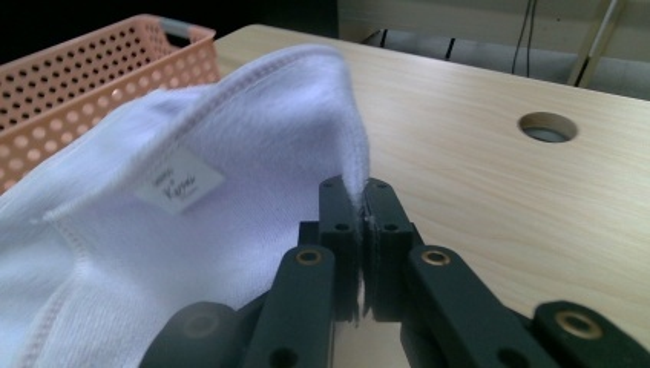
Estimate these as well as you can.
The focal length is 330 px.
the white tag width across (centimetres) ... 2.4
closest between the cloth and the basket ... cloth
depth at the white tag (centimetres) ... 16.3
